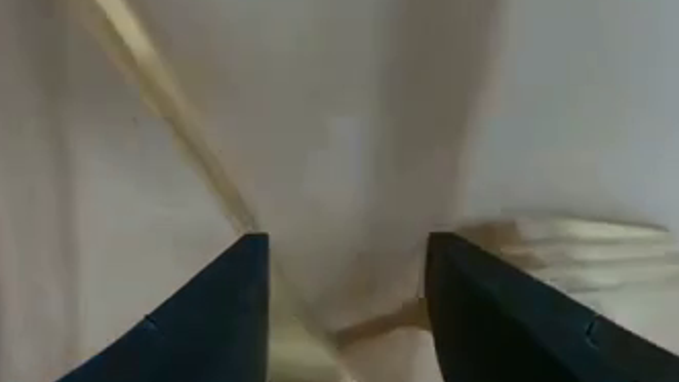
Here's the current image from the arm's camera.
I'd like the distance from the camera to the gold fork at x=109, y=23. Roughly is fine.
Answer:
11 cm
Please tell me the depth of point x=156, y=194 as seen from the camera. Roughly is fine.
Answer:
12 cm
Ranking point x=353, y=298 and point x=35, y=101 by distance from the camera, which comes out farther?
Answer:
point x=353, y=298
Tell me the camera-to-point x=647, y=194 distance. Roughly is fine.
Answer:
13 cm
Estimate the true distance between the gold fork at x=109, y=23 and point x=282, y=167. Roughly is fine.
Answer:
4 cm
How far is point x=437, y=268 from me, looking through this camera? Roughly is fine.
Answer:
10 cm
